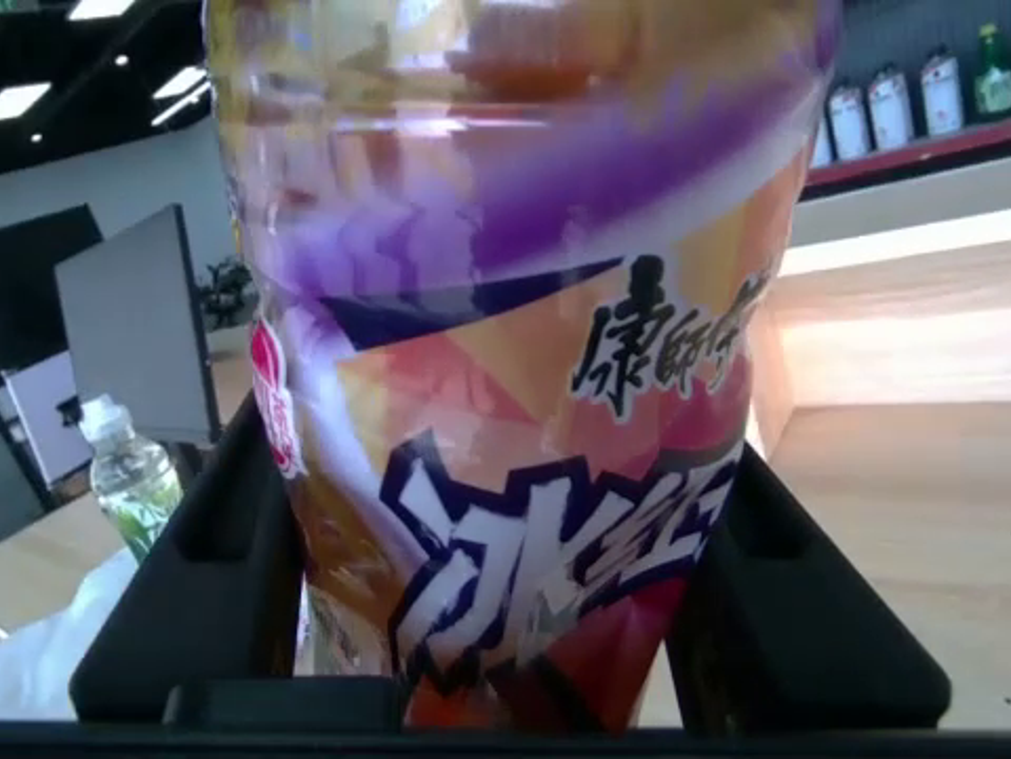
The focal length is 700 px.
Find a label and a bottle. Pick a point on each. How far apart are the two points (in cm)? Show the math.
Label: pixel (942, 98), depth ≈ 155.8 cm
Bottle: pixel (133, 477), depth ≈ 58.1 cm
Difference across the image ≈ 159.1 cm
Depth difference = 155.8 - 58.1 = 97.7 cm
Total distance = √(difference across the image² + depth difference²) = √(159.1² + 97.7²) = 186.7 cm
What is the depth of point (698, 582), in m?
0.084
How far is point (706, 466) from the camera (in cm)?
7.5
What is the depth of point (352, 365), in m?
0.068
